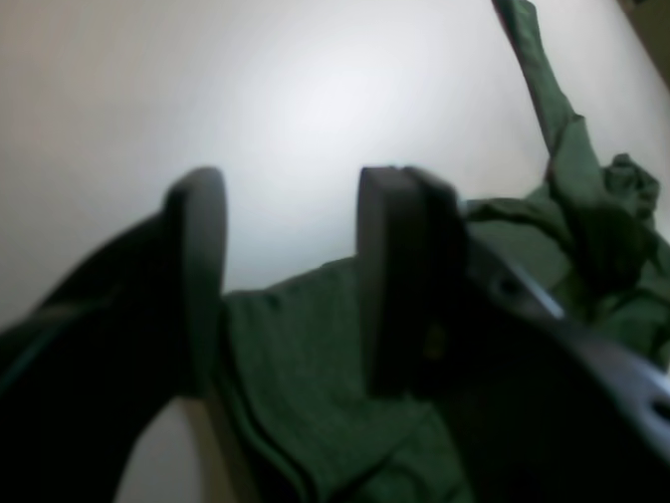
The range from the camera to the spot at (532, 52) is 62.2 cm.
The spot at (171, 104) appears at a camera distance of 26.2 cm.
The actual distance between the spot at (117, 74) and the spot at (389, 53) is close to 24.4 cm.
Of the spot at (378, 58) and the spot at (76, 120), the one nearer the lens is the spot at (76, 120).
